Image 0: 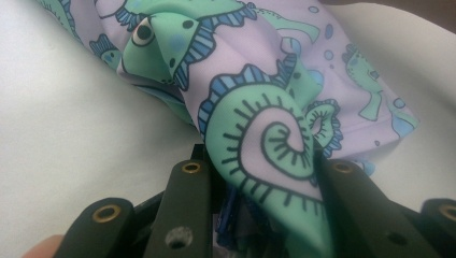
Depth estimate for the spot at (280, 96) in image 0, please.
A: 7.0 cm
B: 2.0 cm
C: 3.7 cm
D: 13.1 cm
A: 7.0 cm
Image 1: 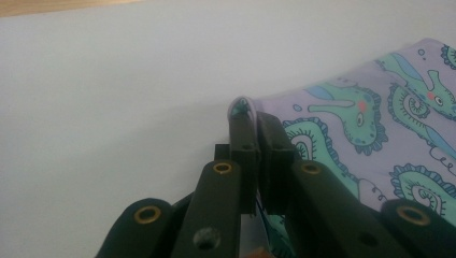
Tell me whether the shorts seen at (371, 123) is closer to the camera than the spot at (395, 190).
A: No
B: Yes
A: No
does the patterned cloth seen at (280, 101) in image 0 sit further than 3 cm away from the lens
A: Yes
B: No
A: Yes
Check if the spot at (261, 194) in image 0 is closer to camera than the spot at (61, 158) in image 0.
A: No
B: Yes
B: Yes
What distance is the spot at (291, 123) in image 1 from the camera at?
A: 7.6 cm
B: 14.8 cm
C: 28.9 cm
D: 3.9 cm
B: 14.8 cm
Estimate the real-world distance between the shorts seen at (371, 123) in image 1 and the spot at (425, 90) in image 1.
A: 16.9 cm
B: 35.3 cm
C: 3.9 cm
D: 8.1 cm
D: 8.1 cm
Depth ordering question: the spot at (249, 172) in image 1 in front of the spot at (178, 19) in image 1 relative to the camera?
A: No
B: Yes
B: Yes
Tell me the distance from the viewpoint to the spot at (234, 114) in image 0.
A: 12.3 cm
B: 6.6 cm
B: 6.6 cm
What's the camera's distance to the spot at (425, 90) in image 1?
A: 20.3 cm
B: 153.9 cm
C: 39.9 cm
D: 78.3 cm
A: 20.3 cm
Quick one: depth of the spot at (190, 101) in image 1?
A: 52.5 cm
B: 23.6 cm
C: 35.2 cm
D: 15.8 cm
D: 15.8 cm
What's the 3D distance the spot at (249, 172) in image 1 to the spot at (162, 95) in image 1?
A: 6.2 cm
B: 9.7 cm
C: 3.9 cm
B: 9.7 cm
